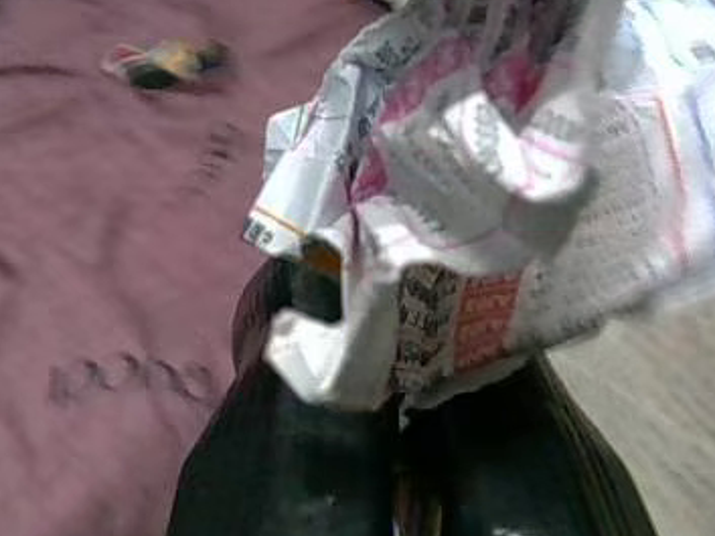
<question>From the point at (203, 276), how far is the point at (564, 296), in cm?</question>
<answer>About 50.1 cm, straight-line.</answer>
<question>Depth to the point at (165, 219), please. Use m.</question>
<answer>Approximately 0.594 m.</answer>
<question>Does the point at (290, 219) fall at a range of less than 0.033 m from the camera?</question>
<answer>No.</answer>
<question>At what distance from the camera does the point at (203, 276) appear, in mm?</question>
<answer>Roughly 551 mm.</answer>
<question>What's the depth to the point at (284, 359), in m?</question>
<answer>Close to 0.064 m.</answer>
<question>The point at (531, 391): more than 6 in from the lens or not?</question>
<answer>No.</answer>
